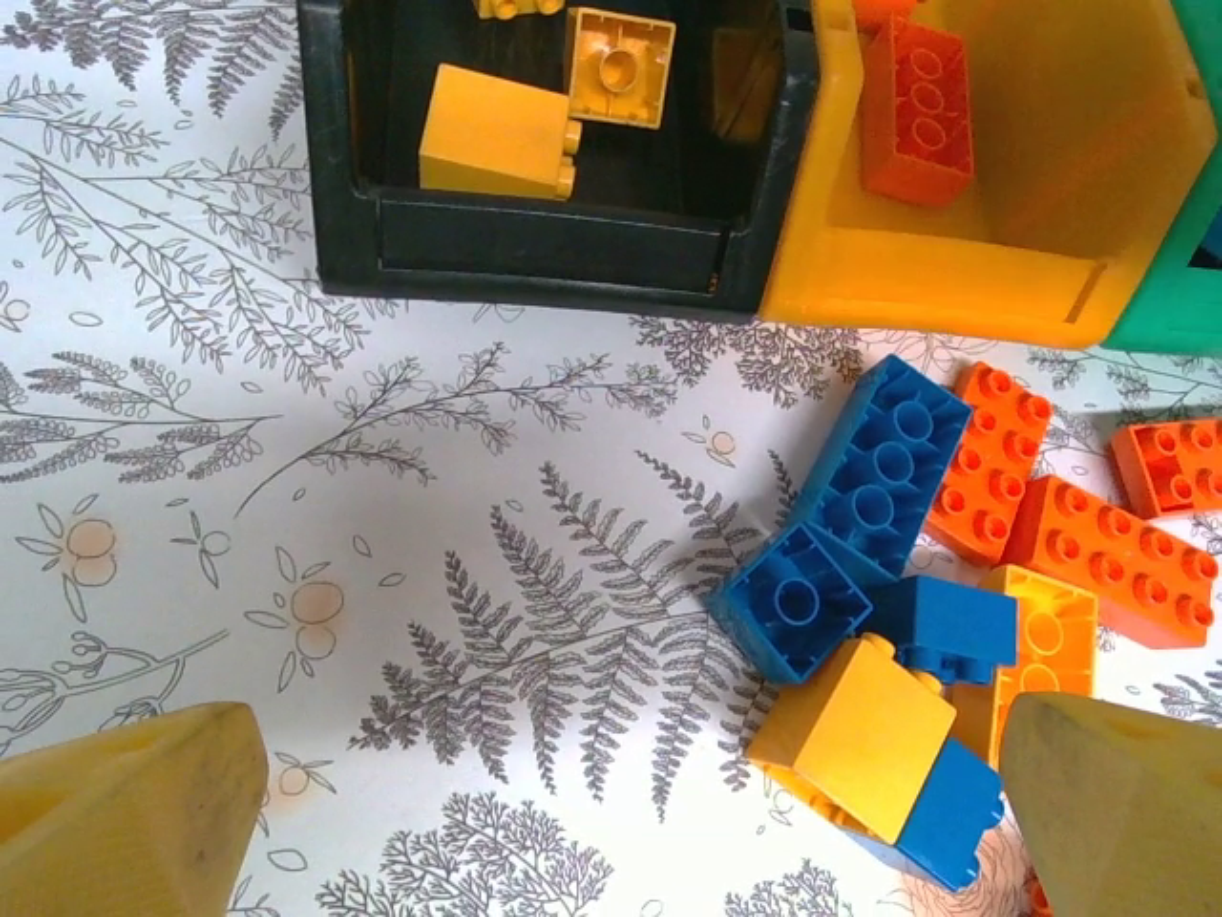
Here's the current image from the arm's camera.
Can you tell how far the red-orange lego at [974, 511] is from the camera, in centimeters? 23.5 centimeters.
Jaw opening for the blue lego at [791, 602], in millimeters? 35 millimeters.
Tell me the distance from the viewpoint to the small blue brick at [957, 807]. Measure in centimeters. 18.4 centimeters.
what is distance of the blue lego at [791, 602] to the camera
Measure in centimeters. 20.6 centimeters.
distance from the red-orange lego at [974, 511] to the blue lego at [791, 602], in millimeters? 75 millimeters.
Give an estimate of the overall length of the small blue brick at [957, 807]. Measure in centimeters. 3.0 centimeters.
